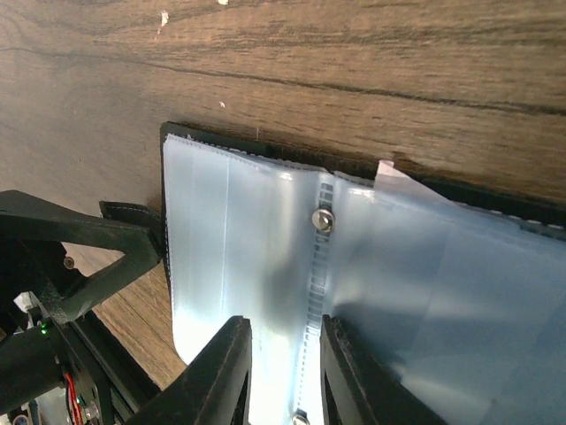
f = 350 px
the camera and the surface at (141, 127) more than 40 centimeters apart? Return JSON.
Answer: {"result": false}
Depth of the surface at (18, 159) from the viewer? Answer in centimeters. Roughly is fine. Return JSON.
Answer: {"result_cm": 33}
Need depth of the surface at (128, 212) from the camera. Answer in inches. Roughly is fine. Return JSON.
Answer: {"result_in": 7}
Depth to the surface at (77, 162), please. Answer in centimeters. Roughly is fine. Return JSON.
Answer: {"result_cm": 22}
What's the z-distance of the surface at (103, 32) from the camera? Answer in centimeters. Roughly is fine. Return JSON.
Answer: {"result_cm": 15}
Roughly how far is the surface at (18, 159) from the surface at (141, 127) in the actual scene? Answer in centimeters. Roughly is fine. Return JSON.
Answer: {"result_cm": 26}
